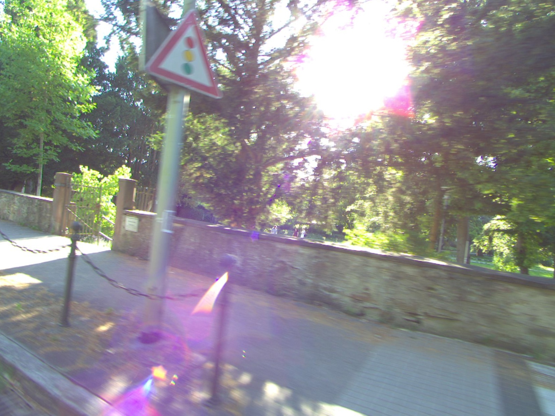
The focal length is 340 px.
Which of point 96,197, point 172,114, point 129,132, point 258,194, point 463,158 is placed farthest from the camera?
point 129,132

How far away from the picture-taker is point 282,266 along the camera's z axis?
18.0ft

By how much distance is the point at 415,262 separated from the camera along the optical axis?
4.52m

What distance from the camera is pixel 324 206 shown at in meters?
6.74

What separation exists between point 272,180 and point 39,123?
1212 cm

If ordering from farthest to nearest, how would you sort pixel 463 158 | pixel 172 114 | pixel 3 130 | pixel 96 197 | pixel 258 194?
pixel 3 130
pixel 96 197
pixel 258 194
pixel 463 158
pixel 172 114

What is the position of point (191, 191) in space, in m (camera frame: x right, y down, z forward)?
(-2.23, -0.40, 8.73)

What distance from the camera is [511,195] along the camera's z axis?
22.8 ft

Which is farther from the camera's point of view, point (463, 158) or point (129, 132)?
point (129, 132)

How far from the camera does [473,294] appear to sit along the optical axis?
13.8 ft

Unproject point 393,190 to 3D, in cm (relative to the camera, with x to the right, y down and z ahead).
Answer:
(232, -34, 701)

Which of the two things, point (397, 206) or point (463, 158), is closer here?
point (463, 158)

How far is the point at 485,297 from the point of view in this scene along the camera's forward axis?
415 cm

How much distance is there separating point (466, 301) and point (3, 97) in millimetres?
17608

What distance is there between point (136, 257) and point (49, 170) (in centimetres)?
1562

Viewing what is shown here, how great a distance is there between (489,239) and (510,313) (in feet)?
115

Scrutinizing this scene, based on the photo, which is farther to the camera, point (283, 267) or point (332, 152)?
point (332, 152)

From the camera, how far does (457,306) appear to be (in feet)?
14.0

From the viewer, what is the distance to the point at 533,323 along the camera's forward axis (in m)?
3.95

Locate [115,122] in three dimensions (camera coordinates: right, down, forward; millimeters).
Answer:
(-9644, -4905, 19937)

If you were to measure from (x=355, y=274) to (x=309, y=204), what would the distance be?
2.11m

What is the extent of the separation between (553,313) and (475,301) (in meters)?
0.73

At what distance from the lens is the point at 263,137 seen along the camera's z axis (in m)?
7.73
